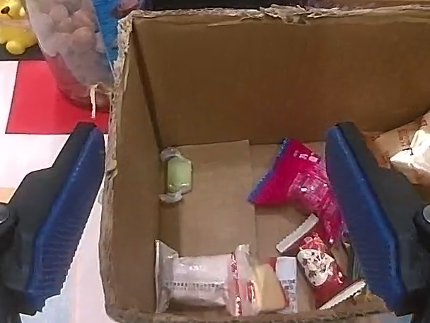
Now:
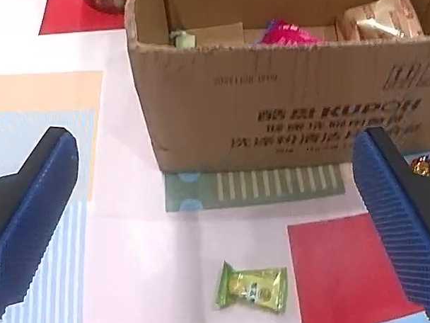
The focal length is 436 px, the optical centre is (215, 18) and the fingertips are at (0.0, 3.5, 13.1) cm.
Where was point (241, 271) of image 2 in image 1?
out of view
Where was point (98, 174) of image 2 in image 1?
out of view
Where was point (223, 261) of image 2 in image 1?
out of view
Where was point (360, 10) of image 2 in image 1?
[394, 138]
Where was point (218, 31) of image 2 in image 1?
[218, 151]
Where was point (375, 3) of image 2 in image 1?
[414, 133]
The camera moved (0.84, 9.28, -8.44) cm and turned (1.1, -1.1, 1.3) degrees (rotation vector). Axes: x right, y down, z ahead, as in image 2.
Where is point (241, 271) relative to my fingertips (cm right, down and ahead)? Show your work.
Same point in image 1: out of view, so can't triangulate
Depth by eye ≈ 25.0 cm
Right of the camera ≈ 1.7 cm
Down from the camera ≈ 16.5 cm
Offset = (right, down, depth) - fingertips = (1.7, 16.5, 25.0) - (0.0, 3.5, 13.1) = (1.7, 13.0, 11.9) cm
If I closed now, would that point be between the fingertips? no
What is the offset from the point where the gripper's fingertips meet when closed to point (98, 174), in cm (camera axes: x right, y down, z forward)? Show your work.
Same point in image 1: out of view, so can't triangulate
Depth by eye ≈ 31.5 cm
Right of the camera ≈ -9.1 cm
Down from the camera ≈ 12.1 cm
Offset = (right, down, depth) - fingertips = (-9.1, 12.1, 31.5) - (0.0, 3.5, 13.1) = (-9.1, 8.6, 18.4) cm
If I closed now, would that point be between the fingertips? no
